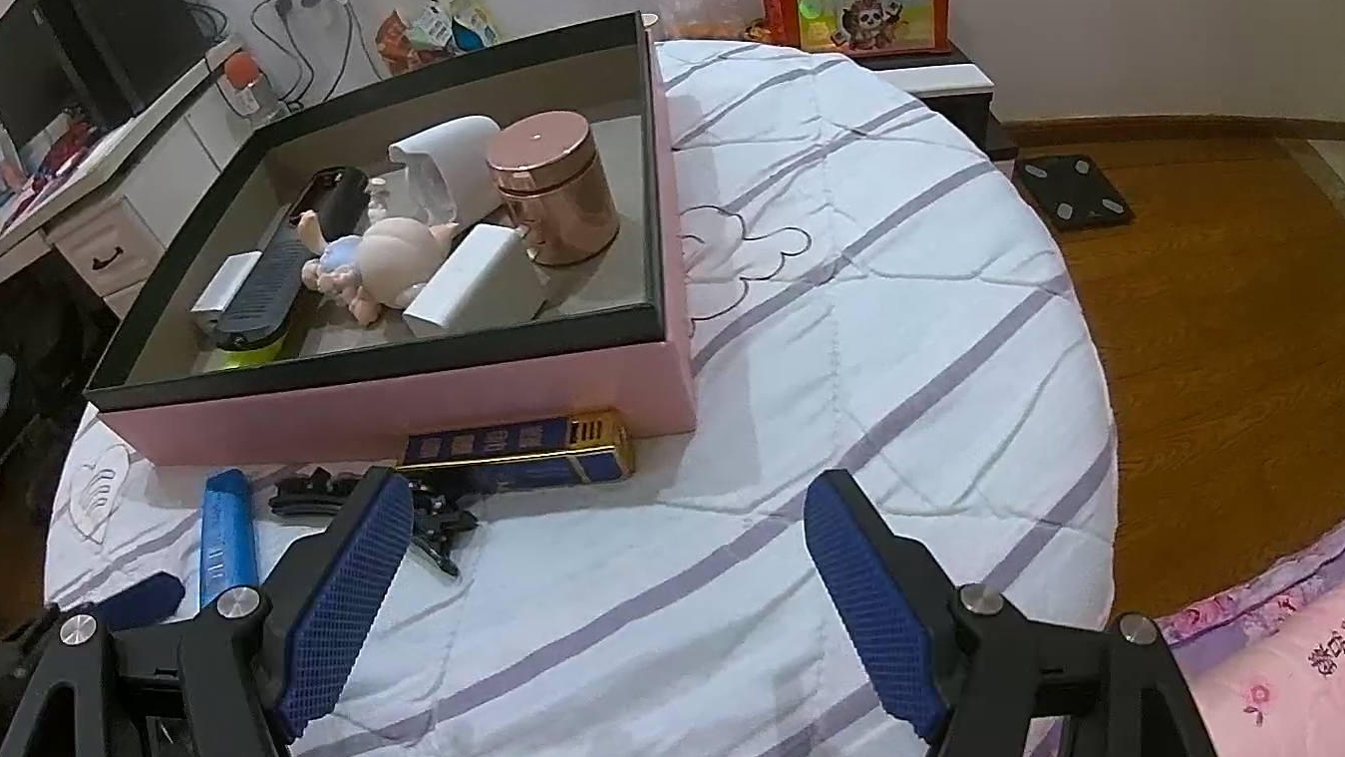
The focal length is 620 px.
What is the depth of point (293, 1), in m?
1.093
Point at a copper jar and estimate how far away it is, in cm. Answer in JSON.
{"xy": [546, 168], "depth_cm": 23.5}
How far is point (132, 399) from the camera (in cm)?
21.6
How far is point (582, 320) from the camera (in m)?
0.170
